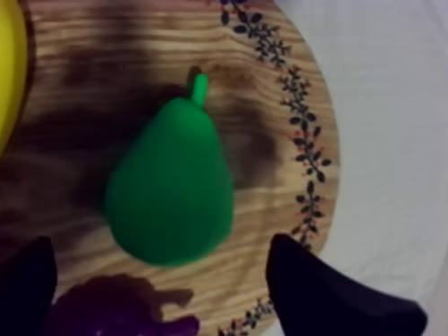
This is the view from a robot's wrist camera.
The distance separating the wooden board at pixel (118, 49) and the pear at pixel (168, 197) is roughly 83 millimetres.
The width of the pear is 59 millimetres.
